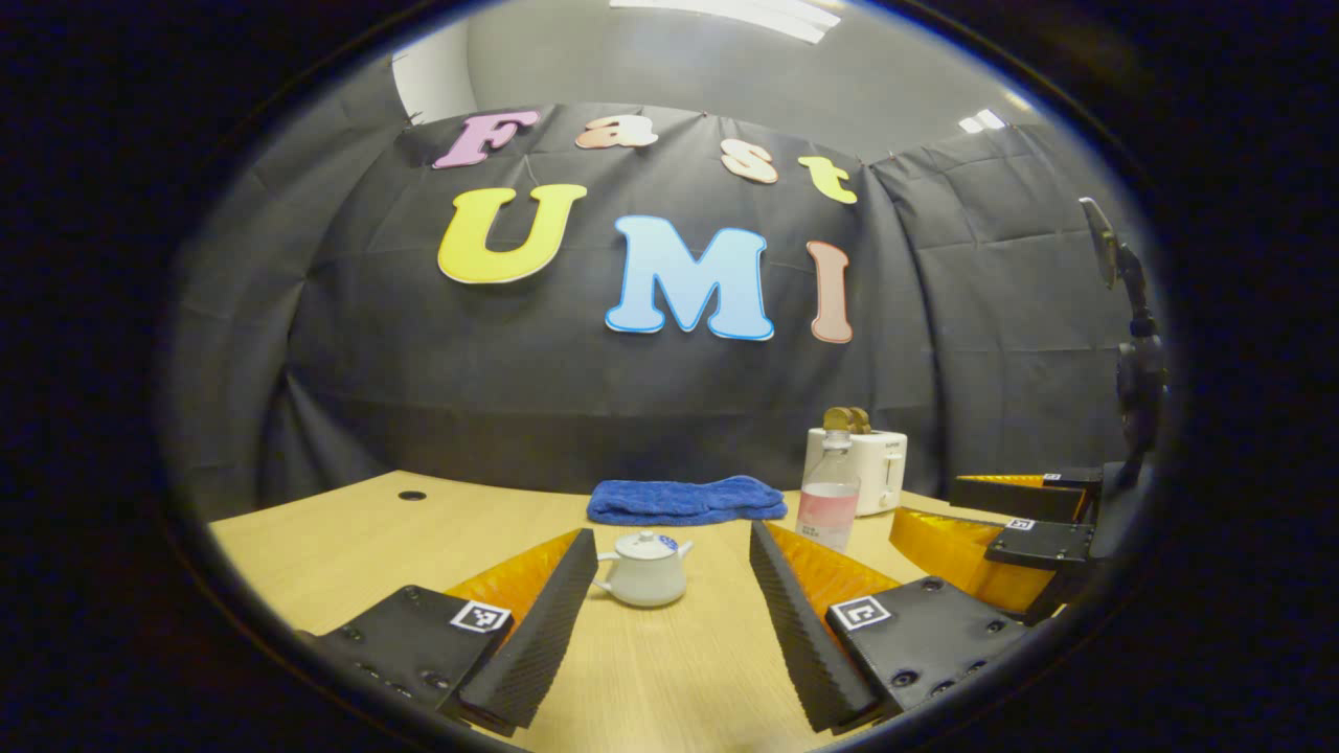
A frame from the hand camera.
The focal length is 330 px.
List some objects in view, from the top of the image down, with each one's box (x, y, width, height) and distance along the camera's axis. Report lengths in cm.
- yellow letter U: [438, 184, 149, 99], 61.0 cm
- blue letter M: [606, 215, 168, 126], 74.2 cm
- white toaster: [804, 428, 103, 88], 49.3 cm
- plastic bottle: [796, 429, 64, 123], 29.0 cm
- blue towel: [587, 475, 200, 51], 52.5 cm
- white teapot: [593, 530, 100, 77], 27.4 cm

